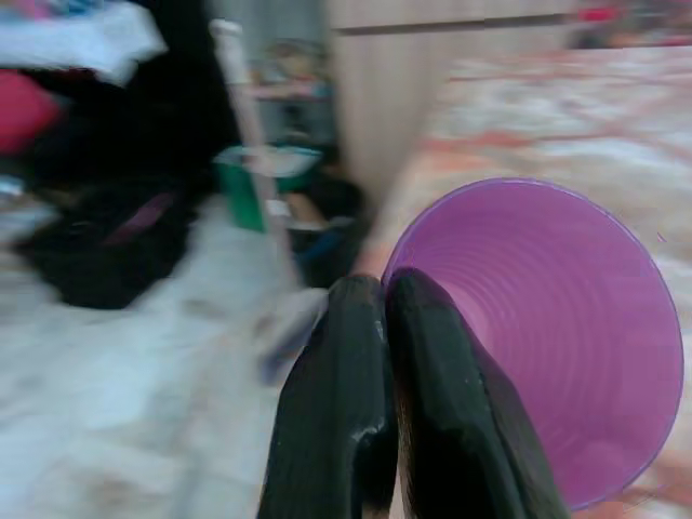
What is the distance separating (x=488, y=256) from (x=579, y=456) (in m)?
0.060

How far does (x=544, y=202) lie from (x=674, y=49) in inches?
35.79

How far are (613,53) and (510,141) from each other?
0.510 m

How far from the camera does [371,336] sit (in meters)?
0.068

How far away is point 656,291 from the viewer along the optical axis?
0.365 ft

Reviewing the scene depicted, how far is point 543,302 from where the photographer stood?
136 mm

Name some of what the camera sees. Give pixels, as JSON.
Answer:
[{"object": "green bin", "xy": [242, 200]}]

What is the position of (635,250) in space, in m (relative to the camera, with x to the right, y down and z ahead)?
(0.075, -0.002, 0.116)

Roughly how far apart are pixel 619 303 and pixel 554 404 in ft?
0.110

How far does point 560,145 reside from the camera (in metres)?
0.476

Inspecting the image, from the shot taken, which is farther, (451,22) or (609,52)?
(451,22)

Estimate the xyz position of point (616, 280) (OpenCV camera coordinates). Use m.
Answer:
(0.072, 0.006, 0.119)

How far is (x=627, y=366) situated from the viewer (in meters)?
0.112

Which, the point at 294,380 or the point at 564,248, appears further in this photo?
the point at 564,248

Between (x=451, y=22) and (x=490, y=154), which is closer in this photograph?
(x=490, y=154)

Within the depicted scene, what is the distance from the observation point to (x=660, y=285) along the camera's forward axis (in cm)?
11.1

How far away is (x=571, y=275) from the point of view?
128mm

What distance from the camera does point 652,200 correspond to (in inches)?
15.06
